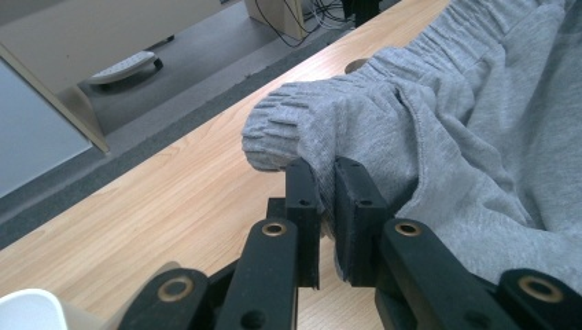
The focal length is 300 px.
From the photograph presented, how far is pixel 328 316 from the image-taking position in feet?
0.710

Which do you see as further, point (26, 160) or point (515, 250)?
point (26, 160)

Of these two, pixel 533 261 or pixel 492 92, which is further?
pixel 492 92

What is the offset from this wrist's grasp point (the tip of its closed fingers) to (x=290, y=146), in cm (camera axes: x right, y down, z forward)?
(-1.0, -1.6, 2.9)

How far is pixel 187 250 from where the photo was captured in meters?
0.275

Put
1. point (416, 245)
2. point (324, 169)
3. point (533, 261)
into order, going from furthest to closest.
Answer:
1. point (533, 261)
2. point (324, 169)
3. point (416, 245)

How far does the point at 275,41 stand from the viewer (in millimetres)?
1684

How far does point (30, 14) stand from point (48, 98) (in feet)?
0.949

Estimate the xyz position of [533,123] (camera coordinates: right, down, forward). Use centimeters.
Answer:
(16.8, -2.9, 20.5)

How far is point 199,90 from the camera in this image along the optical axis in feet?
5.018

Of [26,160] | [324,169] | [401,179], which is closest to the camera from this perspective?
[324,169]

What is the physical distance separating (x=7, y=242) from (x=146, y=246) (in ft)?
4.254

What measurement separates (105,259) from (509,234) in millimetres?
331

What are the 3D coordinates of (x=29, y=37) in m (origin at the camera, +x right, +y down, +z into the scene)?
(-0.893, -0.432, 1.008)

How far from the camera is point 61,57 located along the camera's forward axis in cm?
109.1

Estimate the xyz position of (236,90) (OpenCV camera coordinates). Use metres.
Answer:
(-0.271, -0.366, 1.462)

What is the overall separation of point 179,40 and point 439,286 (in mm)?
2196

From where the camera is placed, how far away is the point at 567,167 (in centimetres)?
19.2

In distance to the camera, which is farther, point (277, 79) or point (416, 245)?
point (277, 79)

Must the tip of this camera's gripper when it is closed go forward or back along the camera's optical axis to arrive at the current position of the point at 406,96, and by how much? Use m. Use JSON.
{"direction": "forward", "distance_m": 0.035}

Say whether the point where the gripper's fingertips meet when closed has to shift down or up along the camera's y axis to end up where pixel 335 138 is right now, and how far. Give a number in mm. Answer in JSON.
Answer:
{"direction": "up", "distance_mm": 19}

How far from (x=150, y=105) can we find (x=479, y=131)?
5.305 ft

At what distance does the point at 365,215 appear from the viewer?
0.252 feet

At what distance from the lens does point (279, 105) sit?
0.154 meters

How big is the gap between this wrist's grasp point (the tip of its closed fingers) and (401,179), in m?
0.044

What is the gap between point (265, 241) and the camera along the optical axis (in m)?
0.066

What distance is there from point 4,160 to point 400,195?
1542mm
